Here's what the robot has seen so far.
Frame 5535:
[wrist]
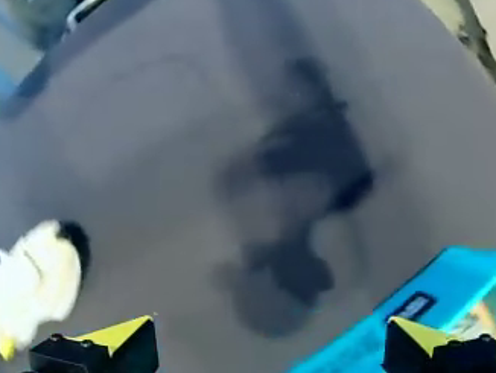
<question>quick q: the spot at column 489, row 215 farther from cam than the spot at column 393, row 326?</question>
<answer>Yes</answer>
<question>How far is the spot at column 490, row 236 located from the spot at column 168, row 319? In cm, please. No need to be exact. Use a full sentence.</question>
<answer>Between the spot at column 490, row 236 and the spot at column 168, row 319, the distance is 45 centimeters.</answer>
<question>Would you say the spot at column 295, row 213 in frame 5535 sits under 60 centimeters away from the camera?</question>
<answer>Yes</answer>
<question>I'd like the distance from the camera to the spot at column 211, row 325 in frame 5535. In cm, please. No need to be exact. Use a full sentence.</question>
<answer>The camera sees the spot at column 211, row 325 in frame 5535 at a depth of 38 centimeters.</answer>
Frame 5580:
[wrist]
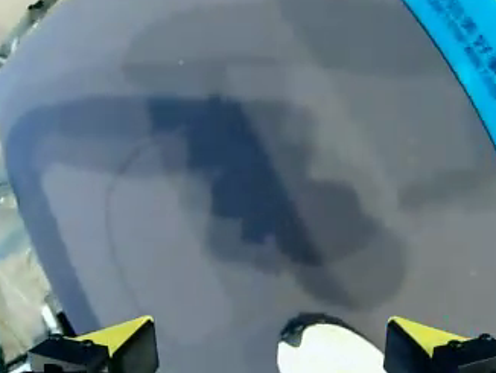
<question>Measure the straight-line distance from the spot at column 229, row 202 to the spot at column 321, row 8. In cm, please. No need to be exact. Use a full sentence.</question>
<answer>A straight line from the spot at column 229, row 202 to the spot at column 321, row 8 would be 26 centimeters long.</answer>
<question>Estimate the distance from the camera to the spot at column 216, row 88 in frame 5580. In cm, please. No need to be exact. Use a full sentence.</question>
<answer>In camera coordinates, the spot at column 216, row 88 in frame 5580 has a depth of 37 centimeters.</answer>
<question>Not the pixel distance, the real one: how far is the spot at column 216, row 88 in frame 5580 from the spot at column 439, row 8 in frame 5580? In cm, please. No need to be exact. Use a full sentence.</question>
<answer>The segment joining the spot at column 216, row 88 in frame 5580 and the spot at column 439, row 8 in frame 5580 has a length of 27 centimeters.</answer>
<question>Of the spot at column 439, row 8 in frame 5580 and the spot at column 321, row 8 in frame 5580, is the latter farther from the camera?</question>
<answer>Yes</answer>
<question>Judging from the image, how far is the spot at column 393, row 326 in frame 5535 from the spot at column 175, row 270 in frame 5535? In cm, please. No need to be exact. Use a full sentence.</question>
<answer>Measured point to point, the spot at column 393, row 326 in frame 5535 and the spot at column 175, row 270 in frame 5535 are 34 centimeters apart.</answer>
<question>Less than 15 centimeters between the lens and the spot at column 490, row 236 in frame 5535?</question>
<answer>No</answer>
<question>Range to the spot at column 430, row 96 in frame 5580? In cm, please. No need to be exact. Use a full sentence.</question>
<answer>In camera coordinates, the spot at column 430, row 96 in frame 5580 has a depth of 32 centimeters.</answer>
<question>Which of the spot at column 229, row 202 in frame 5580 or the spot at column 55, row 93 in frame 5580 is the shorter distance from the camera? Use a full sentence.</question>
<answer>The spot at column 229, row 202 in frame 5580 and the spot at column 55, row 93 in frame 5580 differ in depth, and the closer of them is the spot at column 229, row 202 in frame 5580.</answer>
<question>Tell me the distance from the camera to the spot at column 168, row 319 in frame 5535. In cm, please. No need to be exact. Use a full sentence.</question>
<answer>Seen from the camera, the spot at column 168, row 319 in frame 5535 lies at a depth of 39 centimeters.</answer>
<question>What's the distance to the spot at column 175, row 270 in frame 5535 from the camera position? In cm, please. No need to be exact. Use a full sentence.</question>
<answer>As far as I can tell, the spot at column 175, row 270 in frame 5535 is 40 centimeters from the camera.</answer>
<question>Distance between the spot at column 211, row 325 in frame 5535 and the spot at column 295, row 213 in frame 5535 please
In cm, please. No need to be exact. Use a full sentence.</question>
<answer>Between the spot at column 211, row 325 in frame 5535 and the spot at column 295, row 213 in frame 5535, the distance is 18 centimeters.</answer>
